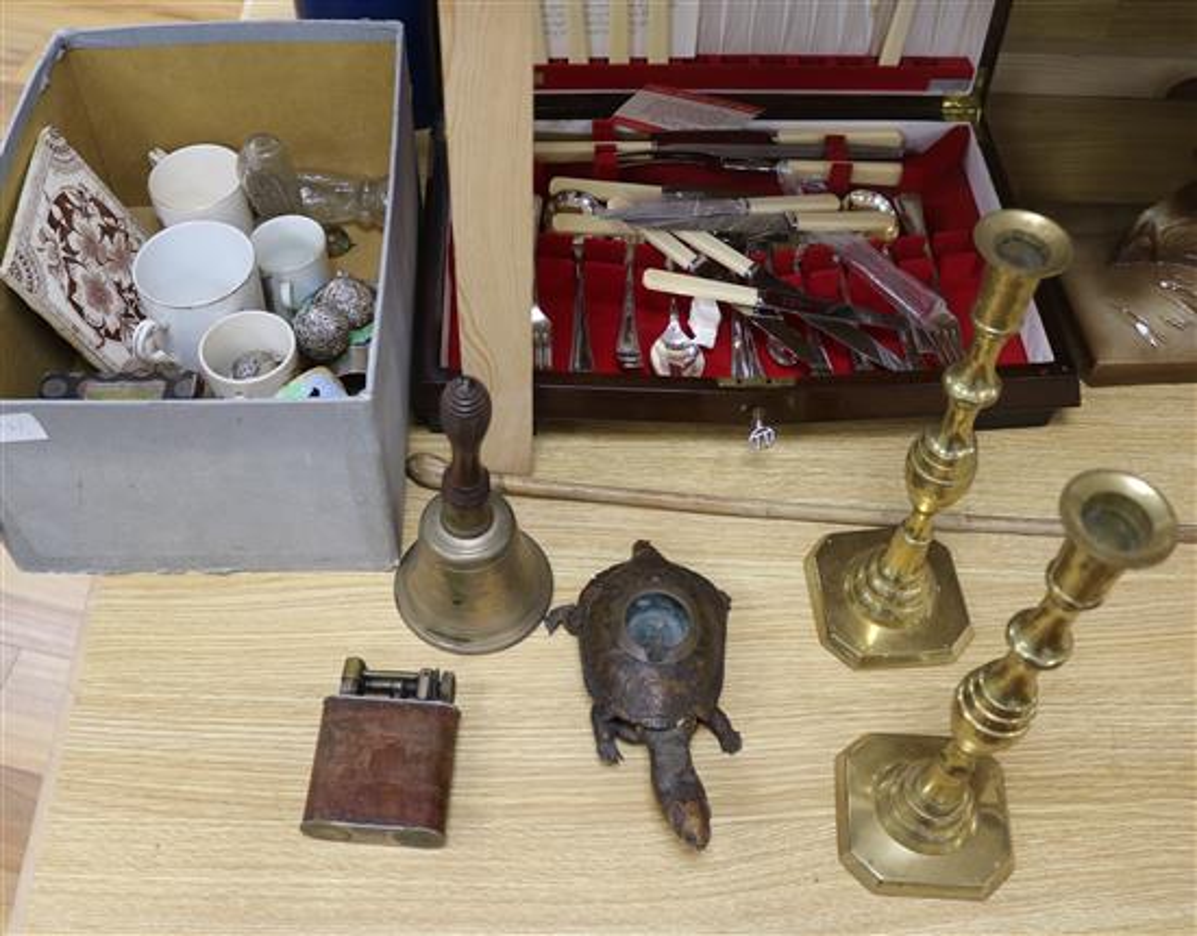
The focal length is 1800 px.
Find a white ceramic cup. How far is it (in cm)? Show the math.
Position in the image: (190, 288)
Edge pixels: (144, 360), (229, 225)
Span in pixels = √((229 - 144)² + (360 - 225)²) = 160 px
Physical span ≈ 9.8 cm
Distance = focal length · physical span / span in pixels = 1800 · 9.8 / 160 = 110.2 cm
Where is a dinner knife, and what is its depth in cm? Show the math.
Position in the image: (730, 146)
Edge pixels: (534, 146), (904, 146)
Span in pixels = 904 - 534 = 370 px
Physical span ≈ 25.1 cm
Distance = focal length · physical span / span in pixels = 1800 · 25.1 / 370 = 122.1 cm
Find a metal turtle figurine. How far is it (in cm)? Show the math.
Position in the image: (656, 673)
Edge pixels: (632, 547), (695, 847)
Span in pixels = √((695 - 632)² + (847 - 547)²) = 307 px
Physical span ≈ 16.7 cm
Distance = focal length · physical span / span in pixels = 1800 · 16.7 / 307 = 97.9 cm
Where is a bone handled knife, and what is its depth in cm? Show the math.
Position in the image: (773, 308)
Edge pixels: (645, 271), (908, 366)
Span in pixels = √((908 - 645)² + (366 - 271)²) = 280 px
Physical span ≈ 17.5 cm
Distance = focal length · physical span / span in pixels = 1800 · 17.5 / 280 = 112.5 cm
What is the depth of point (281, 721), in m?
1.00
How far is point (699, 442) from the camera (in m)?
1.12
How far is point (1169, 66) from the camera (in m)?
1.31
